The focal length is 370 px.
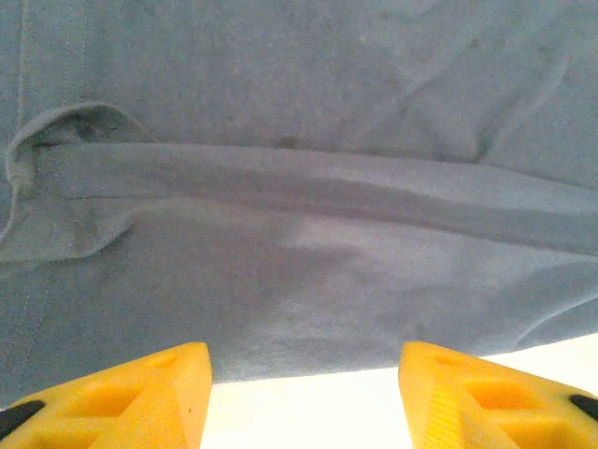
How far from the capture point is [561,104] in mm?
275

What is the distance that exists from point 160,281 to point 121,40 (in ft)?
0.359

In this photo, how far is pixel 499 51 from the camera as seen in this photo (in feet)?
0.836

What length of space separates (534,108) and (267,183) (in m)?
0.212

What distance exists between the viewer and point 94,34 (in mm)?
160

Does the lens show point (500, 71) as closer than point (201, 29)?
No

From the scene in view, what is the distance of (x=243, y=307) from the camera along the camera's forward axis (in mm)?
175

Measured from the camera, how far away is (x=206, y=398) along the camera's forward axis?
9.2cm

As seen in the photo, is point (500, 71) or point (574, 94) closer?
point (500, 71)

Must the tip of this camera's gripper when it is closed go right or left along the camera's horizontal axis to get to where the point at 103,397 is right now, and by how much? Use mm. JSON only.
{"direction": "left", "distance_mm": 40}

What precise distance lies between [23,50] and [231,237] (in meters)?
0.115

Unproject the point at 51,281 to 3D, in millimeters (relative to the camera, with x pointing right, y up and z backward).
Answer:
(-100, -23, -147)

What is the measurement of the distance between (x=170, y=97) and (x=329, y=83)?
0.278 feet

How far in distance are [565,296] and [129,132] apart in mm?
272

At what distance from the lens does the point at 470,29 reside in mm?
246

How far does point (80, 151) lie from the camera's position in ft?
0.507

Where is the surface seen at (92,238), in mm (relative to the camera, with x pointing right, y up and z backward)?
(-87, -6, -154)

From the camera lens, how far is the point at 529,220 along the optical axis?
0.251 m

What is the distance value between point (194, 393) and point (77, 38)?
15.8cm

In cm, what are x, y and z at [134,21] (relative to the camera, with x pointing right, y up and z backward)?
(-7.6, 9.3, -16.7)

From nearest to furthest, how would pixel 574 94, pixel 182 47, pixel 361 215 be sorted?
pixel 182 47 < pixel 361 215 < pixel 574 94

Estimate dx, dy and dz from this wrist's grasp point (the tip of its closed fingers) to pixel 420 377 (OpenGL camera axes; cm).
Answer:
(2.5, 0.2, 1.4)

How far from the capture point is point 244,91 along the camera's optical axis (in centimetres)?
18.4

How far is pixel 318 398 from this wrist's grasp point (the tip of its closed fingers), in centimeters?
10.6

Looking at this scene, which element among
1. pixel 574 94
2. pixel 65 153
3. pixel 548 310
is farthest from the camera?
pixel 574 94

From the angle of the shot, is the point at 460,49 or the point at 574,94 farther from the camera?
the point at 574,94

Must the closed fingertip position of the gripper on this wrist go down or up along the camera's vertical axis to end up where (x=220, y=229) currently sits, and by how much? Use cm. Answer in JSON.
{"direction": "up", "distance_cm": 3.2}
